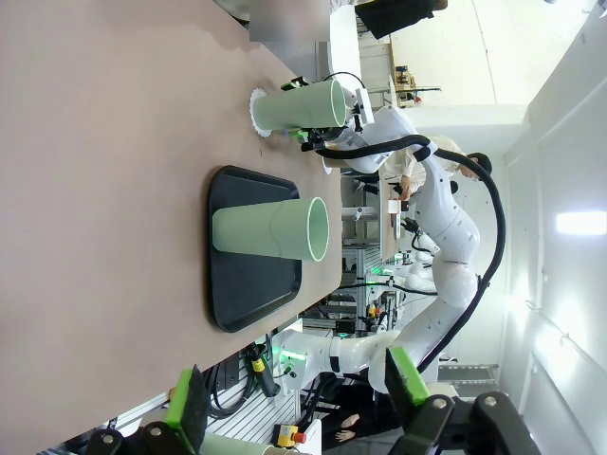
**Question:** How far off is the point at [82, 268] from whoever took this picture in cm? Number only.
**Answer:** 29.2

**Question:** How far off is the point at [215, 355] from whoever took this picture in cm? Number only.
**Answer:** 51.1

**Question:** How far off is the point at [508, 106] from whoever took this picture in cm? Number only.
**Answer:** 295.4

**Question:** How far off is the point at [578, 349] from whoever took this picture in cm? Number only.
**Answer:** 200.7

